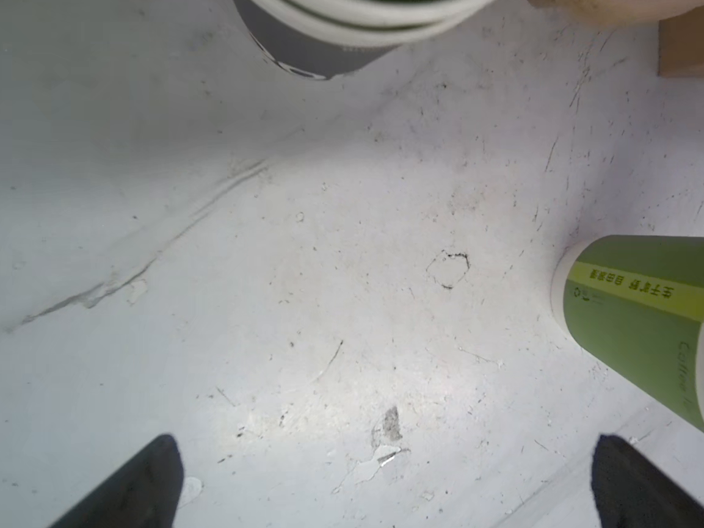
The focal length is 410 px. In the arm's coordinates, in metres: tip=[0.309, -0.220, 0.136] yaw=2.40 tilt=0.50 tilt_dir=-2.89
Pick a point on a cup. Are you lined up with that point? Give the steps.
Cup: at (642, 322)
Spot straight below the gripper: (320, 321)
Gap right in the image ≈ 0.128 m
Gap up in the image ≈ 0.007 m
Image right, in the arm's axes = (cos(yaw), sin(yaw)) = (cos(2.40), sin(2.40)) = (-0.737, 0.675)
Image up, in the arm's axes = (-sin(yaw), cos(yaw)) = (-0.675, -0.737)
Move = gap right · image right + gap up · image up = 0.128 · (-0.737, 0.675) + 0.007 · (-0.675, -0.737) = (-0.099, 0.081) m
New position = tip + move = (0.309, -0.220) + (-0.099, 0.081) = (0.210, -0.139) m
Length of the move = √((-0.099)² + 0.081²) = 0.128 m
Lined up (within 0.02 m)? 0.128 ≥ 0.02, so no
